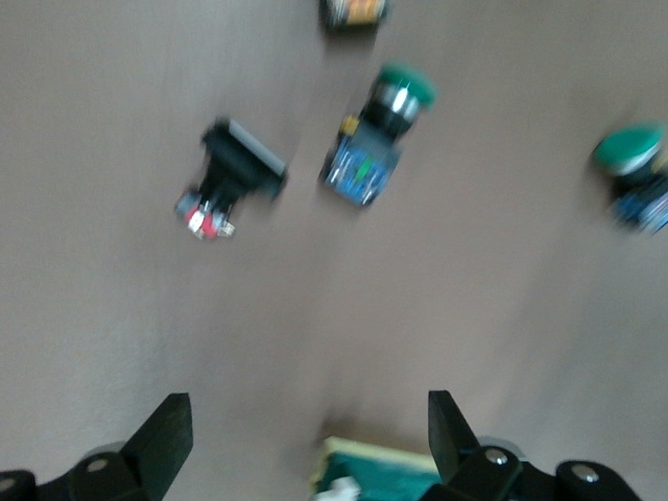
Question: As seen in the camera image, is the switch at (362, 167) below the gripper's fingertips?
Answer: No.

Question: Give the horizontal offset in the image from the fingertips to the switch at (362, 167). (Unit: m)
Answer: To line the gripper up with the switch at (362, 167), it needs to move 0.026 m to the right.

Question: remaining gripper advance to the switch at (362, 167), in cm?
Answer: Along the gripper's pointing direction, the switch at (362, 167) lies ahead of the fingertips by 7.8 cm.

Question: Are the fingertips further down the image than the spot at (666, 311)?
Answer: Yes.

